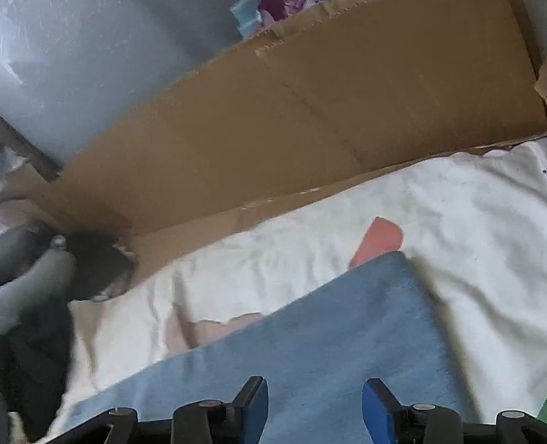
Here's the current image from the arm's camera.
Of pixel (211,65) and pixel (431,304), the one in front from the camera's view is pixel (431,304).
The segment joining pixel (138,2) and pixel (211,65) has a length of 0.151 metres.
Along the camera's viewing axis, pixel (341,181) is 0.501 metres out.
